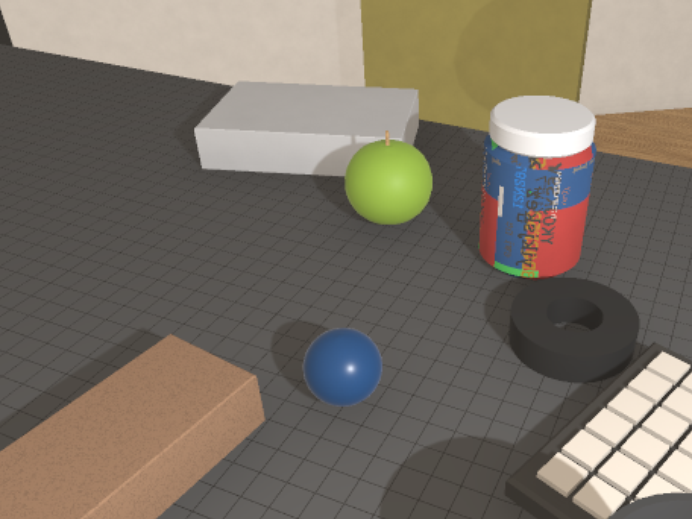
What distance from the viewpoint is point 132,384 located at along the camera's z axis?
34.3cm

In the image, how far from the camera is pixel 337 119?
1.917 ft

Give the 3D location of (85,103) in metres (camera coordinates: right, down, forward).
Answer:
(-0.248, -0.150, 0.733)

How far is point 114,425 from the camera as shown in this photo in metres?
0.32

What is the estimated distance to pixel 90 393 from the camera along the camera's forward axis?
0.34 m

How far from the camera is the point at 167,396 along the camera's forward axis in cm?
33.4

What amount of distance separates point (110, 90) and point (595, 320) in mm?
568

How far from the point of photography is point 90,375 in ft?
1.31

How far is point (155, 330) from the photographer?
0.43 m

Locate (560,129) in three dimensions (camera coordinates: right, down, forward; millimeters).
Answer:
(122, -74, 390)

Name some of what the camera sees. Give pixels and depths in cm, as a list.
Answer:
- ball (342, 368): 33.9 cm
- jar (536, 185): 40.0 cm

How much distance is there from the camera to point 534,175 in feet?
1.30
